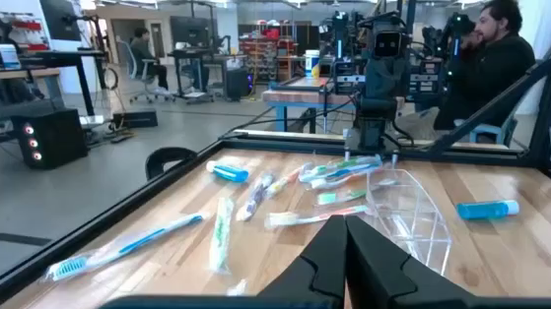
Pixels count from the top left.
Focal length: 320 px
Q: How far across, left or right, is the small blue bottle seen at 494,210 from the jaws? A rough figure will do.
A: Right by 0.26 metres.
Q: Which direction along the image's vertical axis must the gripper shift to point at the toothbrush seen at 89,261?
A: Down.
Q: From the wrist camera, does the toothbrush seen at 89,261 show up left or right of the gripper?
A: Left.
Q: Camera distance of the toothbrush seen at 89,261? A rough figure will do.
A: Approx. 0.36 metres.
Q: Please estimate how far the small blue bottle seen at 494,210 lies ahead of the gripper tips along its pointing axis. A rough figure will do.
A: Approx. 0.33 metres.
